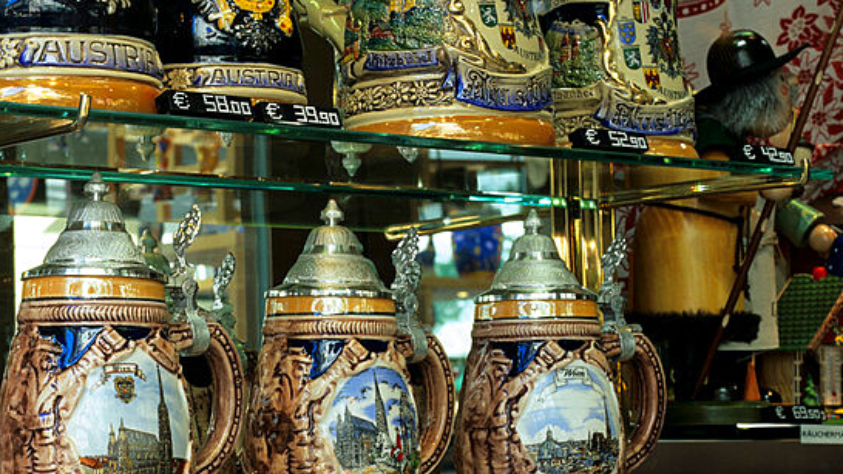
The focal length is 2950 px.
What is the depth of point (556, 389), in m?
1.669
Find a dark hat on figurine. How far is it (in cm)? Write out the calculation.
Position in the image: (741, 62)
Opposite edges: (695, 96), (805, 48)
Size in pixels = √((805 - 695)² + (96 - 48)²) = 120 px
Actual size ≈ 7.6 cm
Distance = focal length × actual size / size in pixels = 2950 × 7.6 / 120 = 186.8 cm
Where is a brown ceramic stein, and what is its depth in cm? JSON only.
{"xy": [104, 400], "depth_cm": 148.6}
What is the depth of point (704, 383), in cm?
197.9
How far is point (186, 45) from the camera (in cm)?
159.4
